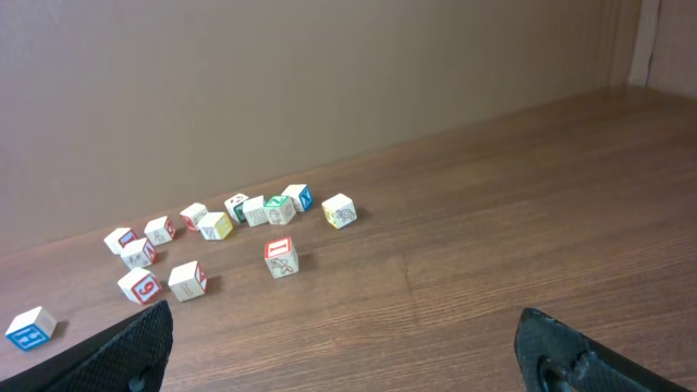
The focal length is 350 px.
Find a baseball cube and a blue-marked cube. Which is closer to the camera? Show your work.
Baseball cube: pixel (279, 249), depth ≈ 39.2 cm
Blue-marked cube: pixel (298, 192), depth ≈ 50.5 cm
Compare the depths: 39.2 < 50.5
Closer to the camera: baseball cube
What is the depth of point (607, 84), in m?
0.62
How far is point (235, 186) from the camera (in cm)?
64.1
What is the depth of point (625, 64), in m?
0.60
